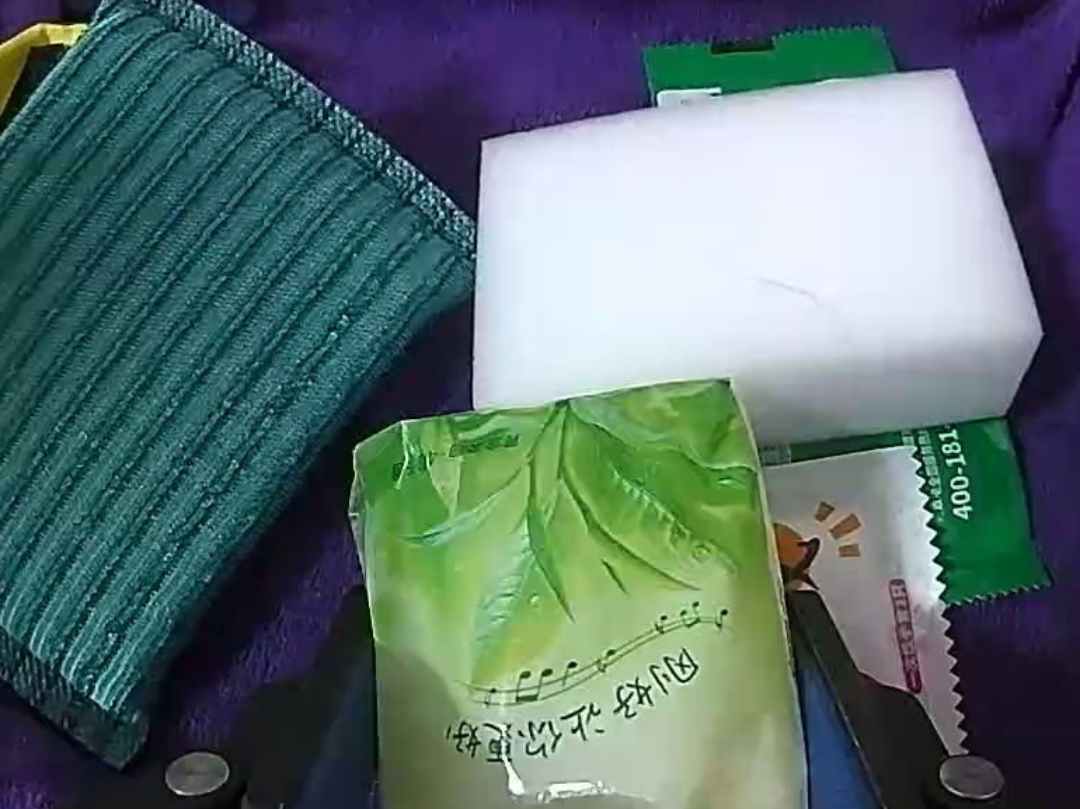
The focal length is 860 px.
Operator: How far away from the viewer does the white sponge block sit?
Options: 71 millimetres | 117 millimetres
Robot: 117 millimetres
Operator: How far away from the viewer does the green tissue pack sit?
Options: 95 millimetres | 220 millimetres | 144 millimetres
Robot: 95 millimetres
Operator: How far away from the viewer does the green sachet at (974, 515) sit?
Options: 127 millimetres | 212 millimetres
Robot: 127 millimetres
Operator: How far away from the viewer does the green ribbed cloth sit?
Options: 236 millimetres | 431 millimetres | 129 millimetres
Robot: 129 millimetres
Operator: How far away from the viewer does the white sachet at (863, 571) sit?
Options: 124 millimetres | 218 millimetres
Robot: 124 millimetres
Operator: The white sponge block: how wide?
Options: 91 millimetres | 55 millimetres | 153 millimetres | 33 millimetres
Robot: 55 millimetres
